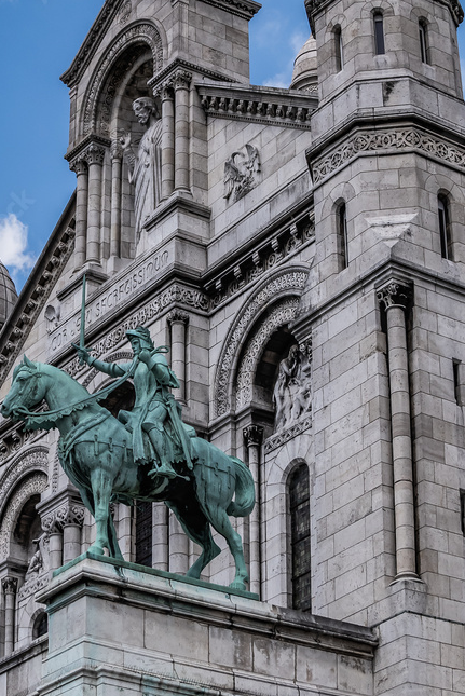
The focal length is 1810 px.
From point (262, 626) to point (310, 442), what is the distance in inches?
285

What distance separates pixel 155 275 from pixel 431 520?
1187 centimetres

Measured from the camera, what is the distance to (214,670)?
28.4 m

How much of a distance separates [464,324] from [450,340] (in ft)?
1.93

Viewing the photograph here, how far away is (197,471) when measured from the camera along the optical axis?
30.3 m

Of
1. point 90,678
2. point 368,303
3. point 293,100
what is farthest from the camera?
point 293,100

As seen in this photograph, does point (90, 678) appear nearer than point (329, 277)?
Yes

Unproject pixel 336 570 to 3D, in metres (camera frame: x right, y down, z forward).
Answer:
(1.82, 3.90, 32.03)

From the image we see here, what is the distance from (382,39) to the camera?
117 ft

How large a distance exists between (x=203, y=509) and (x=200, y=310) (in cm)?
1033

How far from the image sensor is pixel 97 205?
151 ft

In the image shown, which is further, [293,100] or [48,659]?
[293,100]

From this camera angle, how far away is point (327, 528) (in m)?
32.5

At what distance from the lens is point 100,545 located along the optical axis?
1135 inches

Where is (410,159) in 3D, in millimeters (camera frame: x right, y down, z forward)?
(3351, -3554, 34138)

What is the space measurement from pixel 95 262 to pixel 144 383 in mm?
14675

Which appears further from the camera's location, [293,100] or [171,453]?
[293,100]

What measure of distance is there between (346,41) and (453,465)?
9221 millimetres

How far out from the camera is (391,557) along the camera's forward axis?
3095 cm

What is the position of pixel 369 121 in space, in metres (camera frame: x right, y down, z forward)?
(2.61, -4.32, 34.51)

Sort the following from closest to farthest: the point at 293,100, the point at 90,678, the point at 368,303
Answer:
the point at 90,678 < the point at 368,303 < the point at 293,100

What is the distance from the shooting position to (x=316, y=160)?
1404 inches

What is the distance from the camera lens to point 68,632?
90.4 feet
